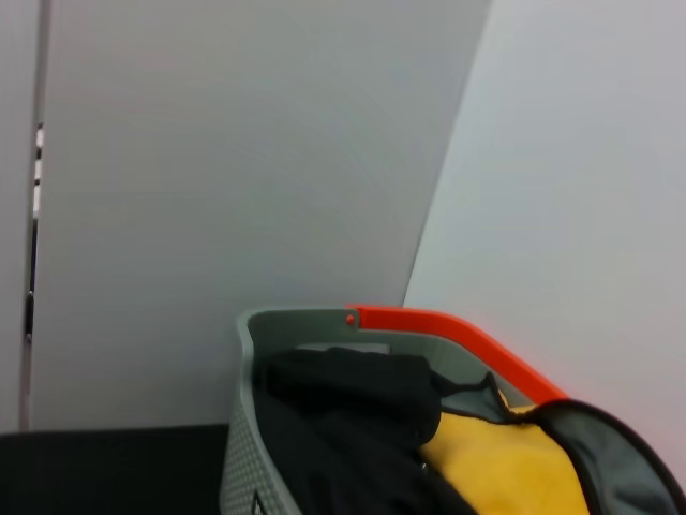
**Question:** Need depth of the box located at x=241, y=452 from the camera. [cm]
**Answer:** 54.3 cm

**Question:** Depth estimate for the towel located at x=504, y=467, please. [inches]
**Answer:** 20.3 in

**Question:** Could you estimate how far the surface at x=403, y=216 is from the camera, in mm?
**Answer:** 758 mm

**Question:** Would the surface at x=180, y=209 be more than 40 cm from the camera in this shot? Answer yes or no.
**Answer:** yes

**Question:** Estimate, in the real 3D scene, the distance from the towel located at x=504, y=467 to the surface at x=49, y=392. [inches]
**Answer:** 18.0 in

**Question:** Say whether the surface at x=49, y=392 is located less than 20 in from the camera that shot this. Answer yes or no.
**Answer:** no

